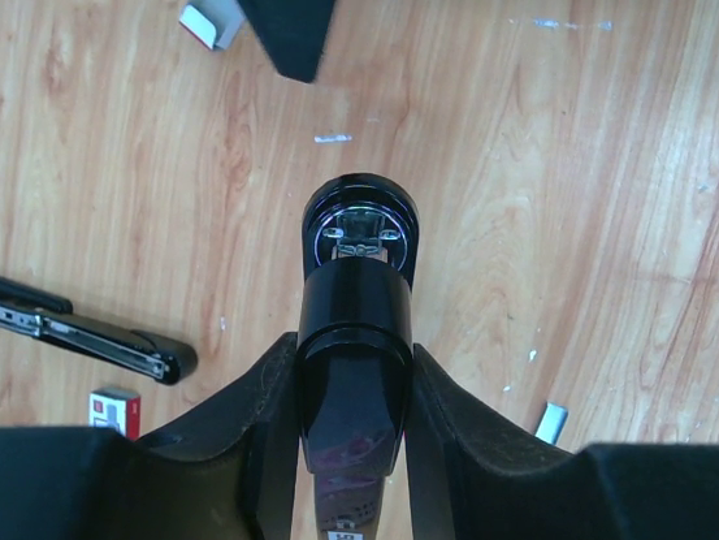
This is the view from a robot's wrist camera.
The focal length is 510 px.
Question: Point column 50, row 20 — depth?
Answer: Around 417 mm.

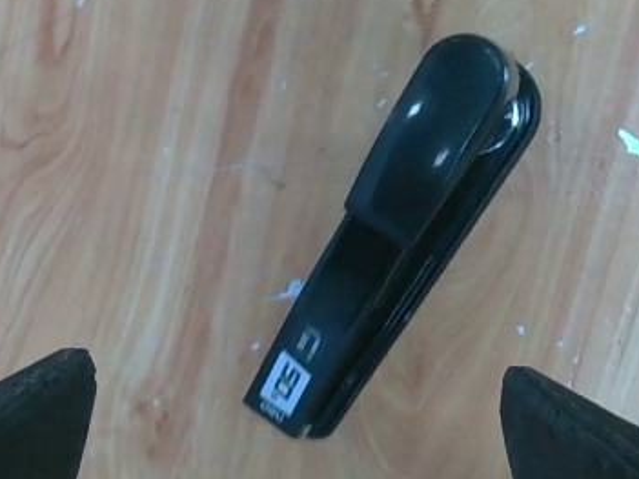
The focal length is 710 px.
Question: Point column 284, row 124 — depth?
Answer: Around 286 mm.

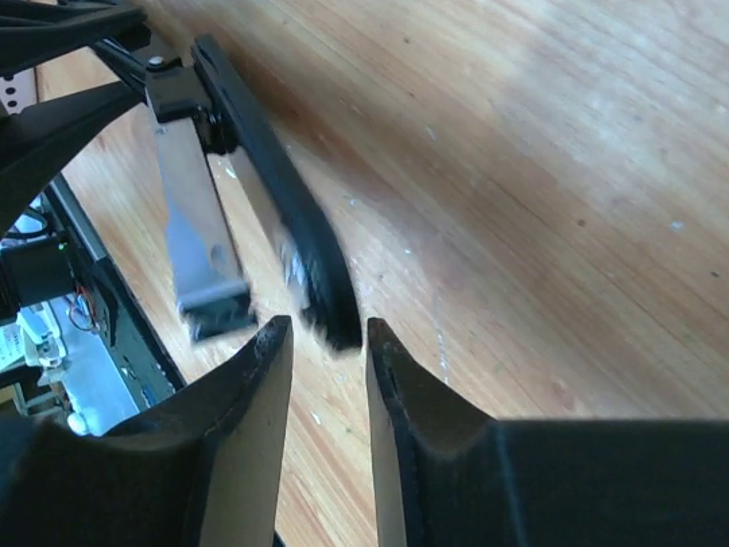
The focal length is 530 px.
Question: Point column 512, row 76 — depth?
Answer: Around 128 mm.

